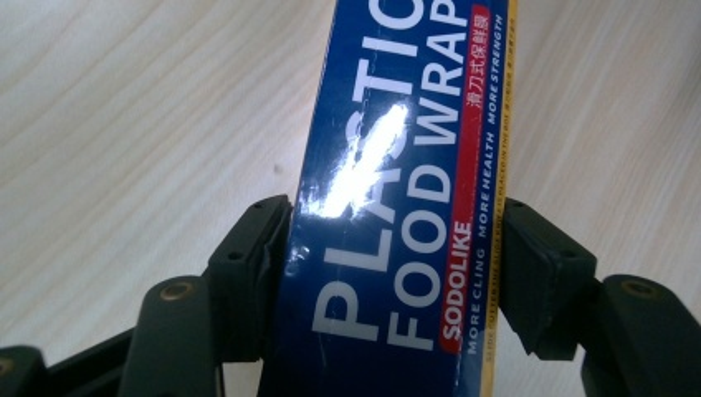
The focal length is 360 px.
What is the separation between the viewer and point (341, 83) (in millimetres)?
83

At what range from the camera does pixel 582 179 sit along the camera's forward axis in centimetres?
15.3

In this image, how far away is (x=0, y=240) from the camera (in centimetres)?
11.2

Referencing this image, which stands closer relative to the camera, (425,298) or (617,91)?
(425,298)

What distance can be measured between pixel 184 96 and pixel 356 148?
3.31 inches

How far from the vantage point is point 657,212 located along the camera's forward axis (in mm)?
156

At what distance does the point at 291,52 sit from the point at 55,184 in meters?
0.094

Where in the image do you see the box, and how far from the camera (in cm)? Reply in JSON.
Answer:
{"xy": [389, 124], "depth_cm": 8.0}

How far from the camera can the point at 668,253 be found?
0.503 ft

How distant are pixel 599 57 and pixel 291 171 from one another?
0.153 m

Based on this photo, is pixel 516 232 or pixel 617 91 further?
pixel 617 91

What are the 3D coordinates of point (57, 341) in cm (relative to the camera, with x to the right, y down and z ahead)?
(-9.0, 4.4, 11.0)

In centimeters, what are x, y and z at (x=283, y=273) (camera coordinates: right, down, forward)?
(-1.4, 1.6, 7.6)

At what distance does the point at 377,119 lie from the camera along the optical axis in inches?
3.17

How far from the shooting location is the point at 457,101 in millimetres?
83

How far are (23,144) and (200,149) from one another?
0.182ft

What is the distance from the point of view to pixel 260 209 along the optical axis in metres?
0.089

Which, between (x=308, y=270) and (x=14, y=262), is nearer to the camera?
(x=308, y=270)
